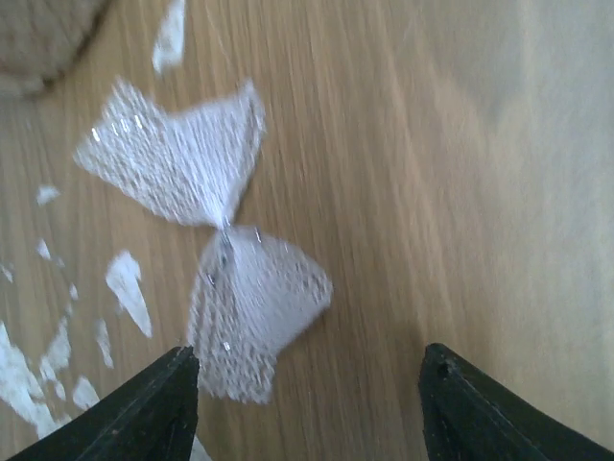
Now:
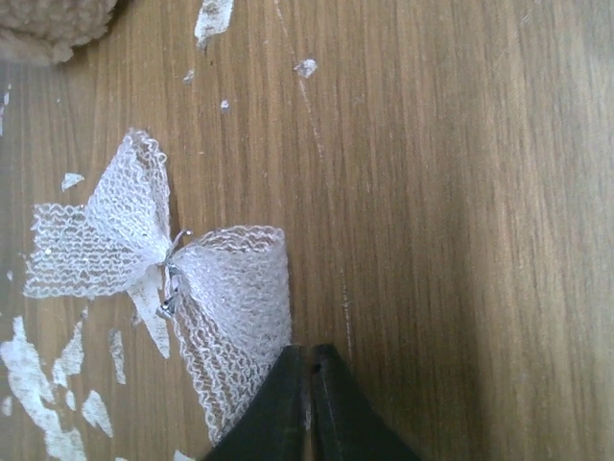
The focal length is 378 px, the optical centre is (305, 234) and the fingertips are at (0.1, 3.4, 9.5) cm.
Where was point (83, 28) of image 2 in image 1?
[53, 63]
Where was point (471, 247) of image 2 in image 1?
[378, 218]
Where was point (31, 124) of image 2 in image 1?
[3, 148]
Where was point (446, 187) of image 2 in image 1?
[357, 174]
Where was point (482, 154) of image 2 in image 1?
[378, 146]
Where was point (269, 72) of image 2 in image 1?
[217, 93]
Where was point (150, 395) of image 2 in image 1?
[135, 371]
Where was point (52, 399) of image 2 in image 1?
[42, 394]
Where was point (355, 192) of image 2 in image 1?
[292, 186]
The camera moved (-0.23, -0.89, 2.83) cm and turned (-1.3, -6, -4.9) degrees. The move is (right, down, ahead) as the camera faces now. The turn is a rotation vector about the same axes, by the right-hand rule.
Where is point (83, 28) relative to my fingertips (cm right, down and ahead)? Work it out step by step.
Match in image 1: (53, 63)
Lens distortion: small
Without the rotation = (53, 63) rotated by (1.3, 6, 4.9) degrees = (119, 45)
Shift in x = 119 - 83 = 36 px
Pixels from centre = 119 - 305 = -186 px
Depth = (focal length * move right - pixels from centre * move ahead) / shift = (378 * (-0.23) - (-186) * 2.83) / 36 = (-86.94 - (-526.38)) / 36 = 439.44 / 36 = 12.2 cm
Right of the camera ~ -7.3 cm
Down from the camera ~ -6.8 cm
From the fingertips = (right, down, depth) - fingertips = (-7.3, -6.8, 12.2) - (0.1, 3.4, 9.5) = (-7.4, -10.2, 2.7) cm
Between the fingers? no
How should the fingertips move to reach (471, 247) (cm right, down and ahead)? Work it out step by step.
Match in image 1: (378, 218)
Lens distortion: small
Without the rotation = (378, 218) rotated by (1.3, 6, 4.9) degrees = (422, 217)
Shift in x = 422 - 471 = -49 px
Pixels from centre = 422 - 305 = 117 px
Depth = (focal length * move right - pixels from centre * move ahead) / shift = (378 * (-0.23) - 117 * 2.83) / (-49) = (-86.94 - 331.11) / (-49) = -418.05 / (-49) = 8.5 cm
Right of the camera = (x - centre x) * depth / focal length = (471 - 305) * 8.5 / 378 = 3.7 cm
Down from the camera = (y - centre y) * depth / focal length = (247 - 234) * 8.5 / 378 = 0.3 cm
From the fingertips = (right, down, depth) - fingertips = (3.7, 0.3, 8.5) - (0.1, 3.4, 9.5) = (3.6, -3.1, -1.0) cm
Between the fingers? no
